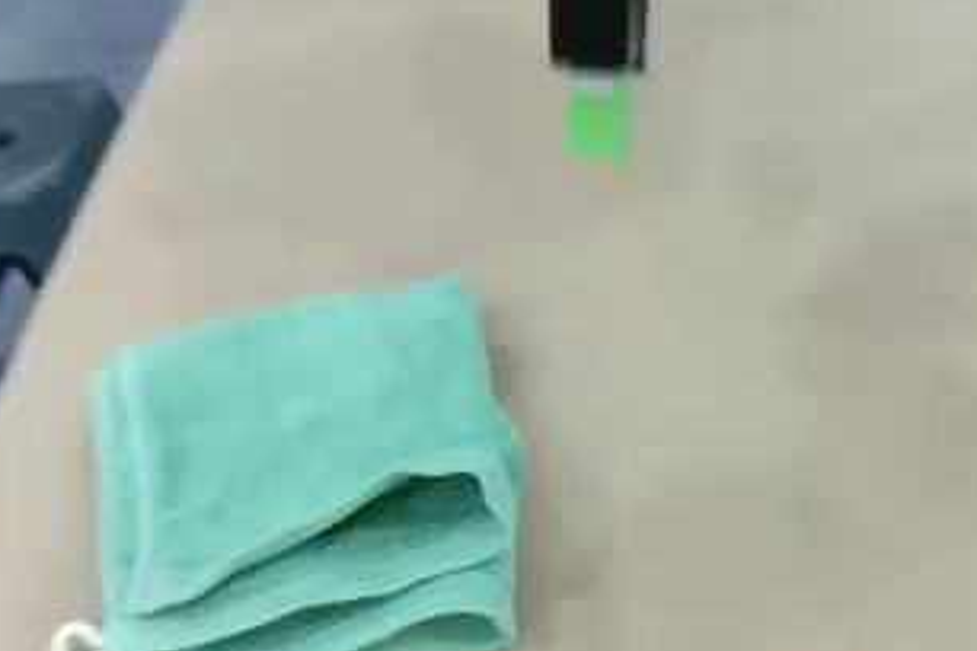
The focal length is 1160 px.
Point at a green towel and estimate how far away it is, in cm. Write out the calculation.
Location: (308, 461)
Edge pixels: (101, 525), (523, 454)
Size in pixels = sqrt((523 - 101)^2 + (525 - 454)^2) = 428 px
Actual size ≈ 17.6 cm
Depth = focal length * actual size / size in pixels = 1160 * 17.6 / 428 = 47.7 cm
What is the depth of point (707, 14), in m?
0.684
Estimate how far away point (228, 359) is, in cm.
50.6
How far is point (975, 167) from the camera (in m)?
0.581
